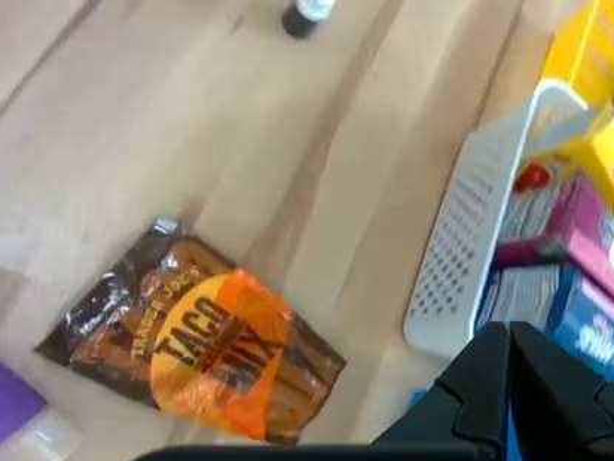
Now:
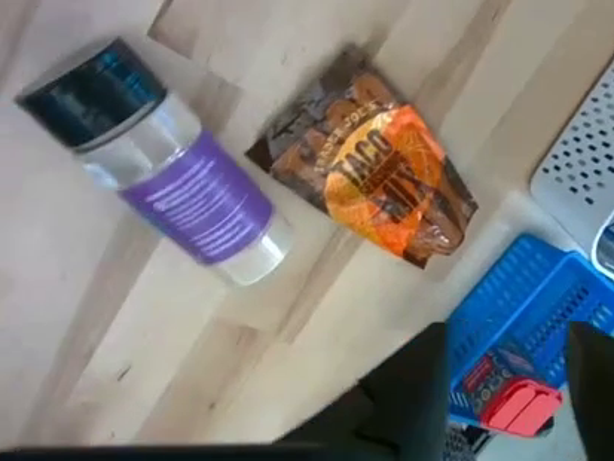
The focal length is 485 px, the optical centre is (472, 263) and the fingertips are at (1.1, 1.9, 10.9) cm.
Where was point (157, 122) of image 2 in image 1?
out of view
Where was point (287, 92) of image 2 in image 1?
[90, 272]
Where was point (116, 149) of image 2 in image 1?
out of view
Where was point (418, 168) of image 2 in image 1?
[261, 327]
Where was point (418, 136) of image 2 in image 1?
[257, 296]
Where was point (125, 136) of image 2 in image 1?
out of view
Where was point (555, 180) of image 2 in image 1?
[423, 313]
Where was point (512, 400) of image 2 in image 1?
out of view
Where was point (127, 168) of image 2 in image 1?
out of view
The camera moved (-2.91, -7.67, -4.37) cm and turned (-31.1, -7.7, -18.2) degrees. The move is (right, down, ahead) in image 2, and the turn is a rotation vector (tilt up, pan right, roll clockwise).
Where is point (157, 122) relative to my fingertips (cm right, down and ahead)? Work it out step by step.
Match in image 1: out of view, so can't triangulate
Depth ≈ 18.8 cm
Right of the camera ≈ -12.4 cm
Down from the camera ≈ -5.5 cm
Offset = (right, down, depth) - fingertips = (-12.4, -5.5, 18.8) - (1.1, 1.9, 10.9) = (-13.5, -7.4, 7.9) cm
If I closed now, would that point be between the fingertips? no
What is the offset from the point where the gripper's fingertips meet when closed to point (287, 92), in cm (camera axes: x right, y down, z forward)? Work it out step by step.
Match in image 1: (90, 272)
Lens distortion: small
Without the rotation = (90, 272) rotated by (31.1, 7.7, 18.2) degrees = (179, -135)
Disparity in y = -135 - 92 = -227 px
Pixels from centre = -135 - 263 = -398 px
Depth = (focal length · move down - pixels from centre · move ahead) / disparity = (485 · (-7.67) - (-398) · (-4.37)) / (-227) = (-3719.95 - 1739.26) / (-227) = -5459.21 / (-227) = 24.0 cm
Right of the camera = (x - centre x) · depth / focal length = (287 - 472) · 24.0 / 485 = -9.2 cm
Down from the camera = (y - centre y) · depth / focal length = (92 - 263) · 24.0 / 485 = -8.5 cm
Offset = (right, down, depth) - fingertips = (-9.2, -8.5, 24.0) - (1.1, 1.9, 10.9) = (-10.3, -10.4, 13.1) cm
If I closed now, would that point be between the fingertips? no
